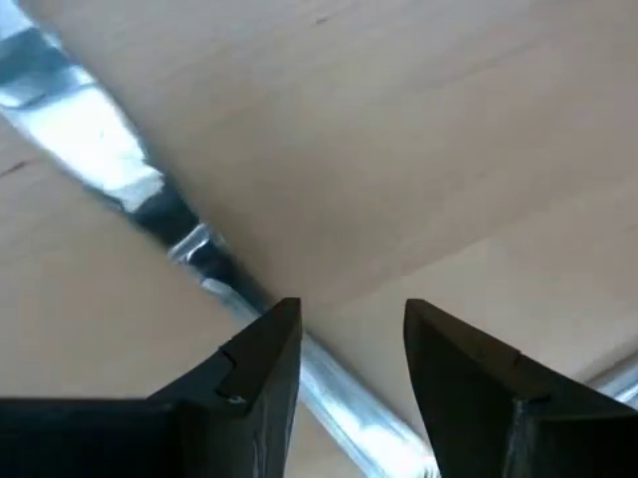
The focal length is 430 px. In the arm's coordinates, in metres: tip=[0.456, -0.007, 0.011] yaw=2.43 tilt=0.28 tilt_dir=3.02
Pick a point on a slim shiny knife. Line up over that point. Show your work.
Slim shiny knife: at (43, 90)
Where the gripper would land: (322, 300)
Error right in the picture ≈ -0.067 m
Error up in the picture ≈ 0.056 m
Picture right, in the arm's axes = (cos(yaw), sin(yaw)) = (cos(2.43), sin(2.43)) = (-0.757, 0.653)
Picture up, in the arm's axes = (-sin(yaw), cos(yaw)) = (-0.653, -0.757)
Move = error right × picture right + error up × picture up = -0.067 × (-0.757, 0.653) + 0.056 × (-0.653, -0.757) = (0.014, -0.086) m
Target = tip + move = (0.456, -0.007) + (0.014, -0.086) = (0.470, -0.093) m
Length of the move = √(0.014² + (-0.086)²) = 0.087 m
Already lined up (within 0.02 m)? 0.087 ≥ 0.02, so no
